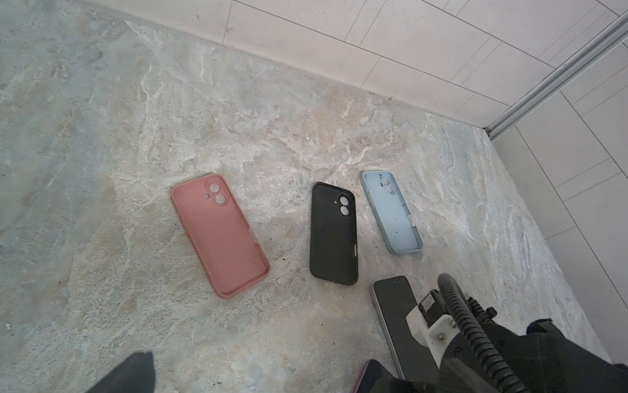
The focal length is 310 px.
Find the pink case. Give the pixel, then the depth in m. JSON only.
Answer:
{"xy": [220, 235], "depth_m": 0.387}

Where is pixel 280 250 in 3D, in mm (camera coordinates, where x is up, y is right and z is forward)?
(-69, -48, 416)

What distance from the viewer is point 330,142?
1.887 ft

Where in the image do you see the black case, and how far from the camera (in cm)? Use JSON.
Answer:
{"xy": [333, 235], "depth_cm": 46.6}

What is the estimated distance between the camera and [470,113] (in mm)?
882

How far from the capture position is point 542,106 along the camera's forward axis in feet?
2.77

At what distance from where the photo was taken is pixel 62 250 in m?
0.30

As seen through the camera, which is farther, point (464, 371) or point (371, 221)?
point (371, 221)

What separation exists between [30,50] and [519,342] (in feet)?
1.97

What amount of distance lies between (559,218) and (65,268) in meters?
0.98

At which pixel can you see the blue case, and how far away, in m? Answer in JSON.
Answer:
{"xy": [391, 213], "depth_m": 0.548}

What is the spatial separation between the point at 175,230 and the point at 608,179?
2.924 feet

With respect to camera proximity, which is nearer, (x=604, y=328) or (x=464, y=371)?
(x=464, y=371)

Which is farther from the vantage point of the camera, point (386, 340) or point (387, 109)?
point (387, 109)

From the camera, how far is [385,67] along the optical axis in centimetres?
71.3

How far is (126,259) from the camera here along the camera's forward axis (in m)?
0.33

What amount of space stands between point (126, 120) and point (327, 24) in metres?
0.41

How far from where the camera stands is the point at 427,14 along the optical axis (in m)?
0.63

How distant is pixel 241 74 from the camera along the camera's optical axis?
557 mm

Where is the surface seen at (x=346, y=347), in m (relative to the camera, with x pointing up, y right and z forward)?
(-0.178, 0.040, 0.393)
